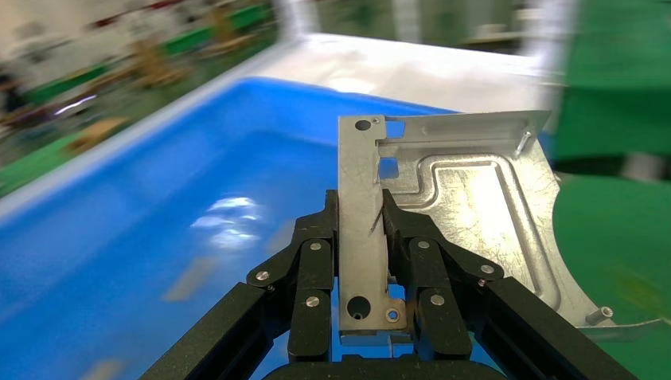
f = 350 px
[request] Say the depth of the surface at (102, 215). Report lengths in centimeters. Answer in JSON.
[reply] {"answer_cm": 39.3}
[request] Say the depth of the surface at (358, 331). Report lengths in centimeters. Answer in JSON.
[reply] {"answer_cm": 13.3}
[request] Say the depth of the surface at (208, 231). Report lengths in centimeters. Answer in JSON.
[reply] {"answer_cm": 39.8}
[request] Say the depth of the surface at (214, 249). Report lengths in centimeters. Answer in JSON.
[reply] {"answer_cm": 37.4}
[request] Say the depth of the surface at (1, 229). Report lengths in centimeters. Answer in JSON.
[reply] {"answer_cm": 32.3}
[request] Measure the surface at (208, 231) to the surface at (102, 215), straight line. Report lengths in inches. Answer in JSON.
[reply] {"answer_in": 4.8}
